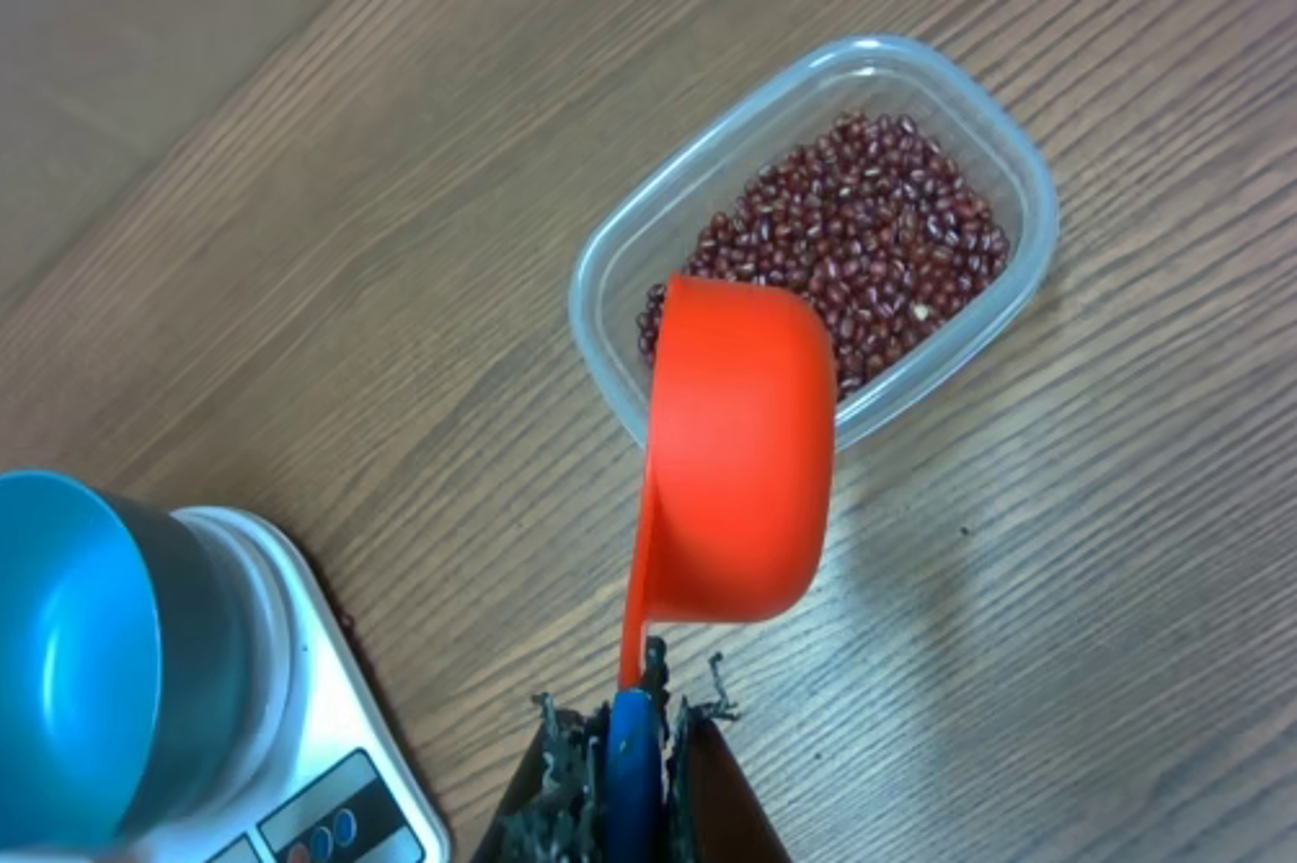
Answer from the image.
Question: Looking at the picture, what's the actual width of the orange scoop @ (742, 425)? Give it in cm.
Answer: 2.8

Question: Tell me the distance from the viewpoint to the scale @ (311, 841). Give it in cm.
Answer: 36.5

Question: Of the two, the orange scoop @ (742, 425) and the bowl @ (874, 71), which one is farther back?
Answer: bowl

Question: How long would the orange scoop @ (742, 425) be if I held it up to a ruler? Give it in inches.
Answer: 2.0

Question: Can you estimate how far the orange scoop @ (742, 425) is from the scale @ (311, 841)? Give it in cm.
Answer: 34.3

